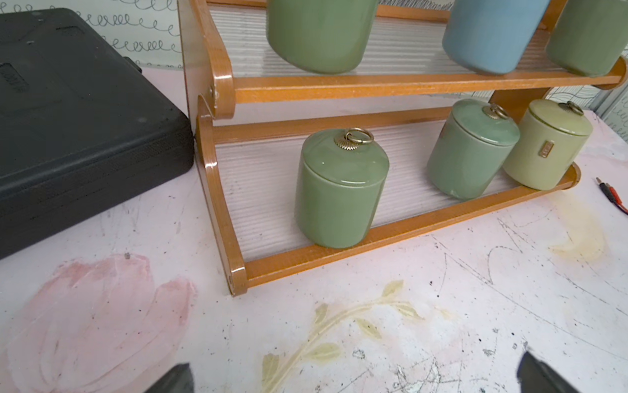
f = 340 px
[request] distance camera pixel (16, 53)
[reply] 13.5 inches
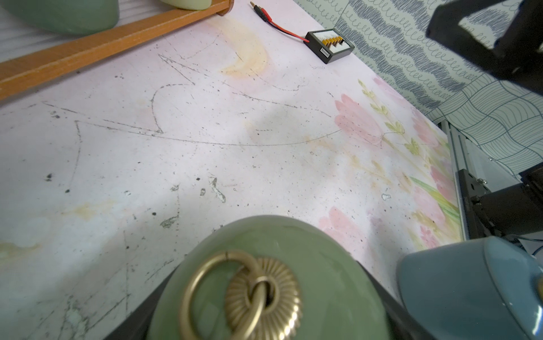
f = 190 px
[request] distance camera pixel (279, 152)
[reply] 8.3 inches
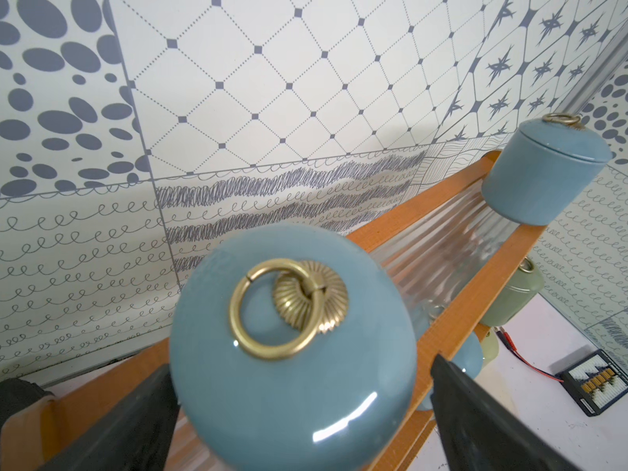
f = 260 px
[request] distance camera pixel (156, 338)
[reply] 16.4 inches
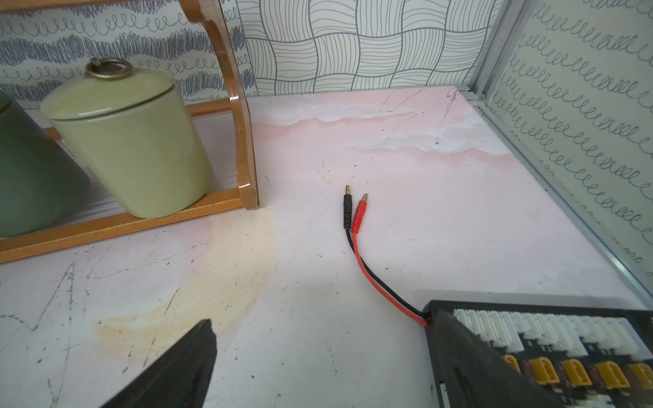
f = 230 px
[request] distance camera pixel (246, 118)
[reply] 9.8 inches
